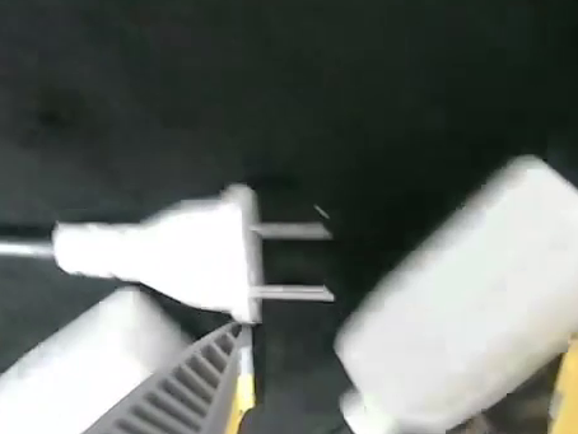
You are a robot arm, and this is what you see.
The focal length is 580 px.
Operator: what is distance of the socket near (x=488, y=290) to the camera
A. 48 mm B. 216 mm C. 102 mm
Robot: C.
Operator: At what distance from the camera does pixel (x=467, y=402) appear?
A. 73 mm B. 107 mm
Robot: B.
Operator: Depth of pixel (x=554, y=61) from the viewer?
A. 106 mm B. 153 mm
Robot: A.
Operator: Of pixel (x=478, y=430) and pixel (x=23, y=145), is the latter farther from the camera?
A. Yes B. No
Robot: B.
Operator: Out of pixel (x=366, y=4) and pixel (x=355, y=301), which one is the farther away?
A. pixel (x=366, y=4) B. pixel (x=355, y=301)
Robot: B.
